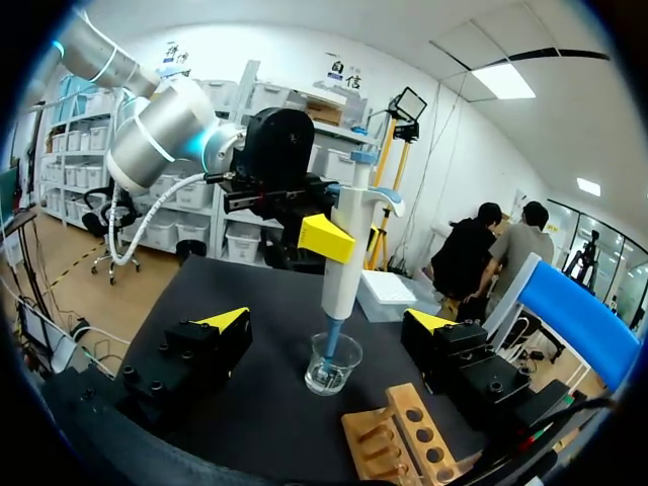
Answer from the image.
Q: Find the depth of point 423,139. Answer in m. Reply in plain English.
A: The z-distance from the camera to point 423,139 is 2.17 meters.
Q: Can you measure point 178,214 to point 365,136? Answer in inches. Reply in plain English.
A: Point 178,214 and point 365,136 sit about 74 inches from each other.
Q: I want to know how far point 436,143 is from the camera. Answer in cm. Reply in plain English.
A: Point 436,143 sits 222 centimeters from the camera.
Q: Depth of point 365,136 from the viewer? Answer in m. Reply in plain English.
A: The range from the camera to point 365,136 is 1.56 meters.
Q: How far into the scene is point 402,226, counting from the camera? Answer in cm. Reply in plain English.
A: Seen from the camera, point 402,226 lies at a depth of 249 centimeters.
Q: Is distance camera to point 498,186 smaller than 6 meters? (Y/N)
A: Y
